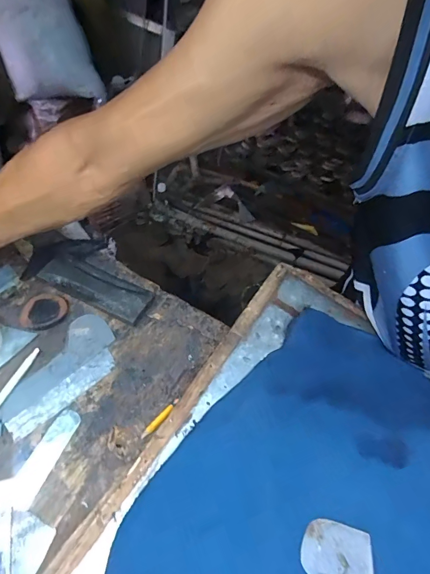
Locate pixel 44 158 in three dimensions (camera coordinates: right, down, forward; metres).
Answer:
(-0.152, -0.115, 0.334)

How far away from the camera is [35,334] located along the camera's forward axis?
1.527 feet

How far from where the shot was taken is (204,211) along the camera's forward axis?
1694 millimetres

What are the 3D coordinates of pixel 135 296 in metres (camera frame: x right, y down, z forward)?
(-0.104, 0.012, 0.491)

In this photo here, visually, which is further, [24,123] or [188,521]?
[24,123]

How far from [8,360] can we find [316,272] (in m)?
1.362

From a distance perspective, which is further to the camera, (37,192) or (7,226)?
(7,226)

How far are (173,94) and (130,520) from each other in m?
0.360

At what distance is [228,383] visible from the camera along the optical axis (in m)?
0.415

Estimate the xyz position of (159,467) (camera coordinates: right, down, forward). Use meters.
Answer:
(-0.055, 0.178, 0.369)

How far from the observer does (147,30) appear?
1444 millimetres

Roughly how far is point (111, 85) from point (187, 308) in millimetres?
1312

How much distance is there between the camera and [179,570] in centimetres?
32.9

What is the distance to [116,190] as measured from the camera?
34.4cm

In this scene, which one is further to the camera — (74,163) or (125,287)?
(125,287)

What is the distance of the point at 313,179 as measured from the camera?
5.366 feet

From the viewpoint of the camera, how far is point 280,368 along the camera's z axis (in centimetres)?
42.5

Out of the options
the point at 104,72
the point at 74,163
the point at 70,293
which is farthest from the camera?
the point at 104,72

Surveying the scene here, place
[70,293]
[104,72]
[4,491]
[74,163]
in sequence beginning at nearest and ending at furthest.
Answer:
[74,163] → [4,491] → [70,293] → [104,72]

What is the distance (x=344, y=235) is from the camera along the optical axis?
1609mm

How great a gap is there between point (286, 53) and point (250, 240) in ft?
4.822

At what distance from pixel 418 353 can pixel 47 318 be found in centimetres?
42.0

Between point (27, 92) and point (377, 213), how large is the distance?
1.488 m
